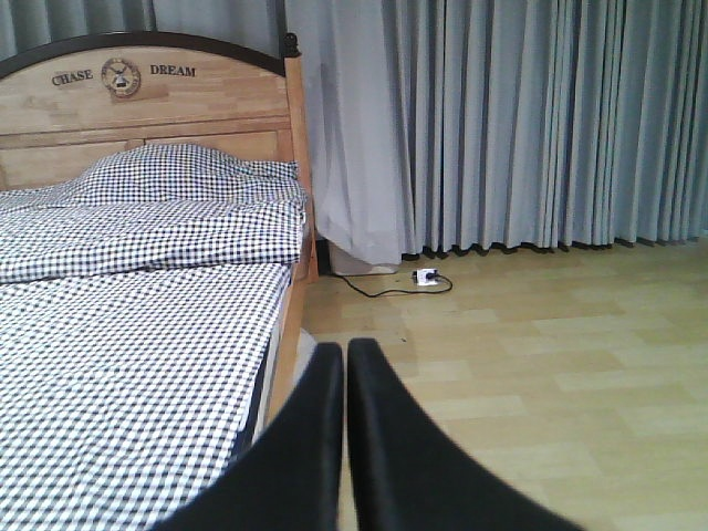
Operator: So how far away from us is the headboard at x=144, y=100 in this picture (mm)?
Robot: Maybe 2369 mm.
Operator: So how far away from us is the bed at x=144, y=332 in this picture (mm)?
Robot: Maybe 1203 mm.
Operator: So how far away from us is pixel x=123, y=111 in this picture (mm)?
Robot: Maybe 2379 mm.
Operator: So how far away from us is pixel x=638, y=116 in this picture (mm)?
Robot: Maybe 2629 mm.
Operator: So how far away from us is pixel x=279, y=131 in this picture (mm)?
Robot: Maybe 2416 mm.
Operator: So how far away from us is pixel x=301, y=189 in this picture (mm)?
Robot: Maybe 2290 mm.
